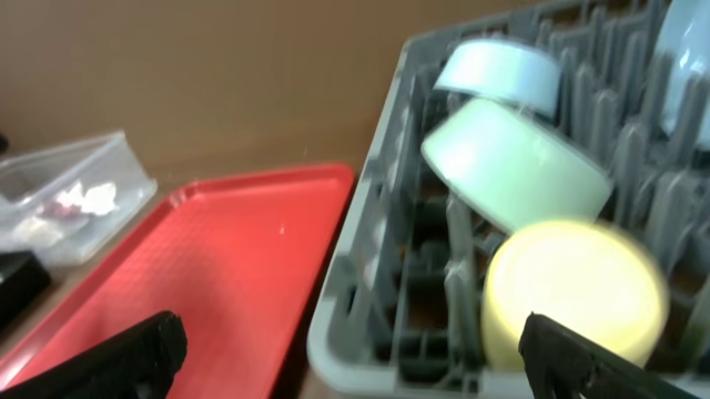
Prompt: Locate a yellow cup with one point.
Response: 571,294

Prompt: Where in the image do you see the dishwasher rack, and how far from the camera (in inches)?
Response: 366,238, 8.4 in

